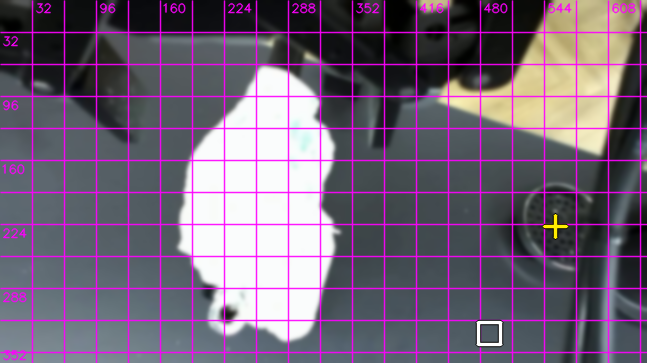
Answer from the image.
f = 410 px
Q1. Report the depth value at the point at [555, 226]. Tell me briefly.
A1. Depth: 42.2 cm.

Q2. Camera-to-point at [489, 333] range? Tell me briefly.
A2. Maybe 40.8 cm.

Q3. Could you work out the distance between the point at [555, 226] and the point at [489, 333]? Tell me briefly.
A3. Just about 13.0 cm.

